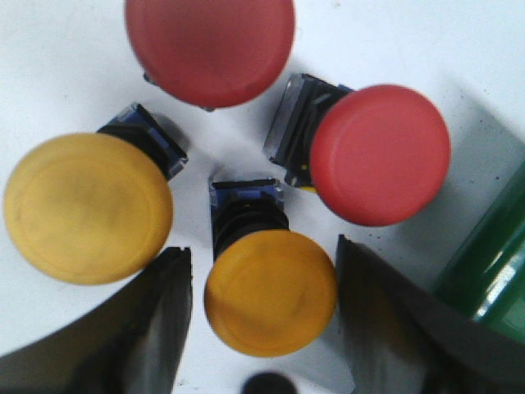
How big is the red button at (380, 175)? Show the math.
Physical size ≈ 3.7 cm
Edge pixels: (380, 85), (380, 225)
Size in pixels = 225 - 85 = 140 px
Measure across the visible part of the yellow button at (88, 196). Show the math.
Physical size ≈ 3.7 cm
Edge pixels: (88, 134), (88, 283)
Size in pixels = 283 - 134 = 149 px
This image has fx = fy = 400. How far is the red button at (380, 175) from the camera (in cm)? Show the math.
Distance from the camera = focal length · physical size / size in pixels = 400 · 3.7 / 140 = 10.6 cm
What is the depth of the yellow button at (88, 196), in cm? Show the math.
Distance from the camera = focal length · physical size / size in pixels = 400 · 3.7 / 149 = 9.9 cm
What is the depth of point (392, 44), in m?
0.18
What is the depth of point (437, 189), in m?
0.11
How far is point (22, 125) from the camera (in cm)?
15.7
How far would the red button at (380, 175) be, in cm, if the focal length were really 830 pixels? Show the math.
Distance from the camera = focal length · physical size / size in pixels = 830 · 3.7 / 140 = 21.9 cm
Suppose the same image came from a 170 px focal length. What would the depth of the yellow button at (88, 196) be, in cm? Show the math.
Distance from the camera = focal length · physical size / size in pixels = 170 · 3.7 / 149 = 4.2 cm
